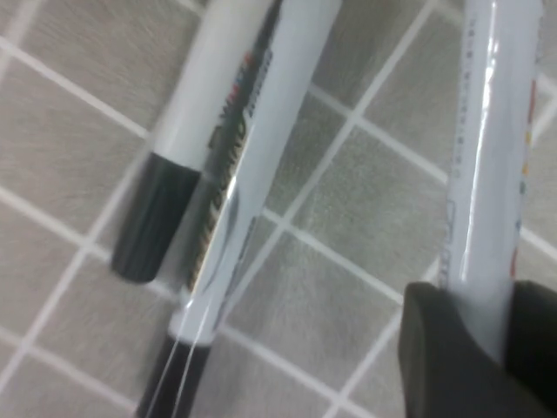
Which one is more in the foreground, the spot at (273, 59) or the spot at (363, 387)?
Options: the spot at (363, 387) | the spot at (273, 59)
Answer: the spot at (273, 59)
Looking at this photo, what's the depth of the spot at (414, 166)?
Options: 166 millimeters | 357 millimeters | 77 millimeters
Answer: 166 millimeters
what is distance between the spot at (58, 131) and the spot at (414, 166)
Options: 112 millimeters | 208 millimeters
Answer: 112 millimeters
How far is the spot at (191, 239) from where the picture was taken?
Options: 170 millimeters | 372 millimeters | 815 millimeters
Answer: 170 millimeters
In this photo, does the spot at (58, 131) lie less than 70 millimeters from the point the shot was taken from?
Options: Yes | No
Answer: No
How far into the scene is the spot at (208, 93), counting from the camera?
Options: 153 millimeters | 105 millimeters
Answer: 153 millimeters
